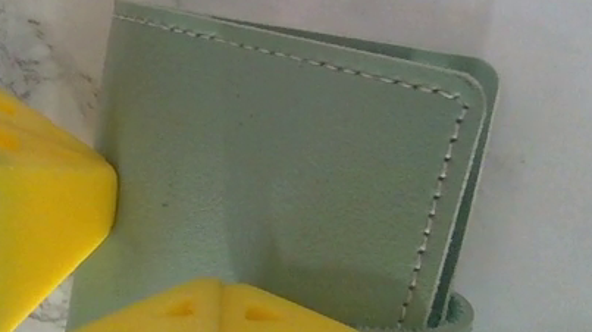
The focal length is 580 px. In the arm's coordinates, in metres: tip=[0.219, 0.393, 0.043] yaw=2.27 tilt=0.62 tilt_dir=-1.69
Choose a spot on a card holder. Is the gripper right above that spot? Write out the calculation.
Card holder: at (290, 159)
Going straight down, the gripper lands at: (283, 265)
Gap right in the picture ≈ 0.009 m
Gap up in the picture ≈ 0.025 m
Picture right, in the arm's axes = (cos(yaw), sin(yaw)) = (cos(2.27), sin(2.27)) = (-0.644, 0.765)
Picture up, in the arm's axes = (-sin(yaw), cos(yaw)) = (-0.765, -0.644)
Move = gap right · picture right + gap up · picture up = 0.009 · (-0.644, 0.765) + 0.025 · (-0.765, -0.644) = (-0.025, -0.009) m
Goal = tip + move = (0.219, 0.393) + (-0.025, -0.009) = (0.194, 0.384) m
Length of the move = √((-0.025)² + (-0.009)²) = 0.027 m
Lined up (within 0.02 m)? 0.027 ≥ 0.02, so no
